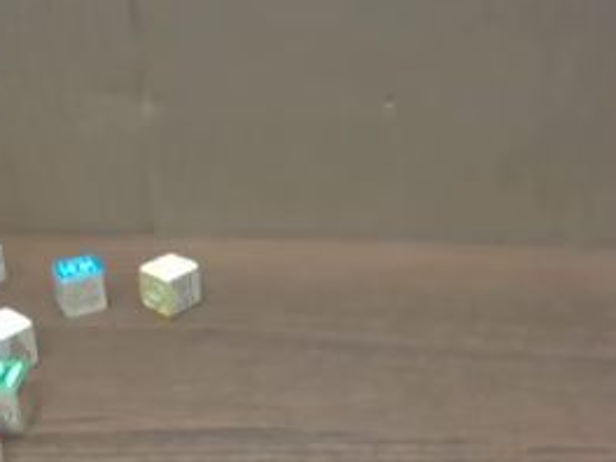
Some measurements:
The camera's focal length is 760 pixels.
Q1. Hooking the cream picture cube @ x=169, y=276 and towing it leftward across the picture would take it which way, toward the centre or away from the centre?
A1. away from the centre

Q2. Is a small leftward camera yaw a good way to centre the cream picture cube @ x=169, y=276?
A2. yes

